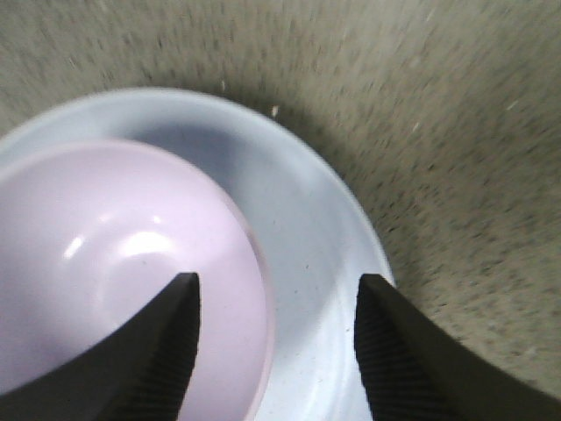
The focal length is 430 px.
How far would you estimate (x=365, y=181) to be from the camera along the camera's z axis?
21.6 centimetres

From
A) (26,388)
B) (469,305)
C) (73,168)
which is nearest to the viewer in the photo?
(26,388)

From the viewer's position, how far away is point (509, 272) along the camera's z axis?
20.8 centimetres

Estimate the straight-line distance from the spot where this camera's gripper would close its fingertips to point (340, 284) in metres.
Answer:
0.076

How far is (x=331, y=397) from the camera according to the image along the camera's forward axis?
19.2 cm

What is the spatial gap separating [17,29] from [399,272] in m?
0.236

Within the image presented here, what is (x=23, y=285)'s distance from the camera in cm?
18.9

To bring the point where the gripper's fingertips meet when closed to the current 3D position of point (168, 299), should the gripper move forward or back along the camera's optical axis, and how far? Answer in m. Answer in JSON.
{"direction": "back", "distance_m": 0.021}

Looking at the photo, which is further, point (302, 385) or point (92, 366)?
point (302, 385)

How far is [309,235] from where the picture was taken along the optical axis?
0.192m

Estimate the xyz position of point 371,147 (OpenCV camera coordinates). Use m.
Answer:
(0.044, -0.025, 0.219)

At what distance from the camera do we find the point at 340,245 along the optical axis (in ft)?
0.622

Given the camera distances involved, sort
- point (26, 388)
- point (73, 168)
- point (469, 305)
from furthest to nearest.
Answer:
point (469, 305) → point (73, 168) → point (26, 388)

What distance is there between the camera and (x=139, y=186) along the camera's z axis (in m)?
0.197

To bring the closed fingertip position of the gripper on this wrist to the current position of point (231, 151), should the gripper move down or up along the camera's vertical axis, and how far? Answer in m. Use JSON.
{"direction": "up", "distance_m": 0.051}

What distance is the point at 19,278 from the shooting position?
0.187m

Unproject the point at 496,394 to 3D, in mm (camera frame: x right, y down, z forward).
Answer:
(32, 30, 67)

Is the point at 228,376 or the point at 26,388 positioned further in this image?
the point at 228,376

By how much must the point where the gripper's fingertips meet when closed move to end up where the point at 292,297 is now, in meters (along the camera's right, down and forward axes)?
(0.004, 0.014, 0.075)

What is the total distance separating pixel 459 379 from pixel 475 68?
188 mm

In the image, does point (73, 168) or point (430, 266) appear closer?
point (73, 168)

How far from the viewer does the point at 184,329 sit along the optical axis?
0.102 m

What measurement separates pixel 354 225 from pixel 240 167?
57 mm

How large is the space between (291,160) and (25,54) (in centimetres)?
15.8

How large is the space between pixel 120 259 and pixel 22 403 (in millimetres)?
150

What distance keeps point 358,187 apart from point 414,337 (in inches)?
5.28

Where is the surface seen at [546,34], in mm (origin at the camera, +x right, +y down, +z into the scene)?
(131, -81, 221)
